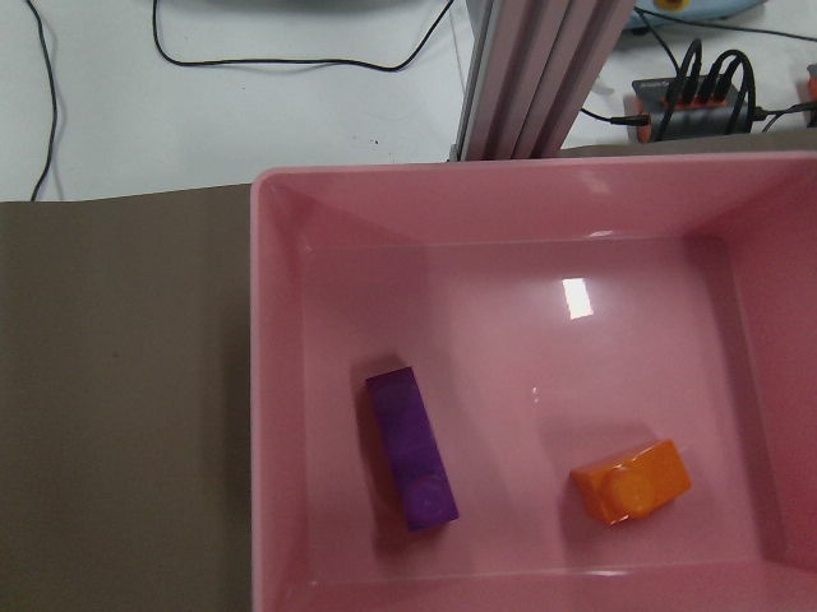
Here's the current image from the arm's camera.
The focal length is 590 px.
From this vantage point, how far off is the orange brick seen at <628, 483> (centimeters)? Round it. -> 36cm
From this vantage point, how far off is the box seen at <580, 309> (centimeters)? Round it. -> 41cm
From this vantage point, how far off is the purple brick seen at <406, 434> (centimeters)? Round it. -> 38cm
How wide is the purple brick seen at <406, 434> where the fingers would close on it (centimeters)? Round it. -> 3cm
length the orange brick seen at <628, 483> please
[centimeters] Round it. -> 6cm
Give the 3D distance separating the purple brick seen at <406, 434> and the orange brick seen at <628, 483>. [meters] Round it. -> 0.14m
